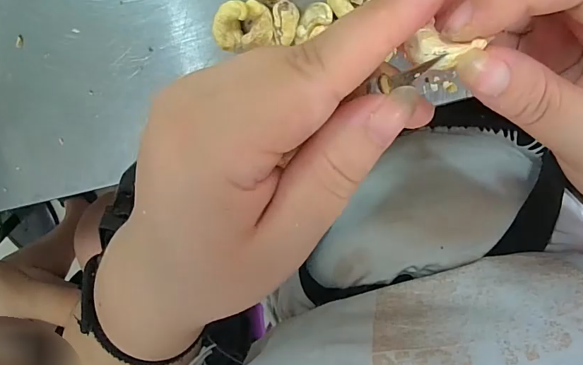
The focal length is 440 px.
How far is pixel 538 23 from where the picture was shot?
0.121m

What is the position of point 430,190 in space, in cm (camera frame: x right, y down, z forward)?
(9.2, 0.6, 28.0)

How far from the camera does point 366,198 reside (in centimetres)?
29.3

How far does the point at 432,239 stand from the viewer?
259 mm

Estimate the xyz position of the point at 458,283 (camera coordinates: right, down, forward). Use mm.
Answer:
(82, 54, 206)

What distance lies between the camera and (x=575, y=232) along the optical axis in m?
0.257

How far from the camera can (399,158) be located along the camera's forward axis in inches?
12.32

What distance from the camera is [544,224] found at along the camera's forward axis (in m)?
0.257

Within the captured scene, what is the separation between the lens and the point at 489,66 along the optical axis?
0.100 metres

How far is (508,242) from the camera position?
9.72 inches

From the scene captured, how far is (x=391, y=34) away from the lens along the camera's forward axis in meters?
0.097
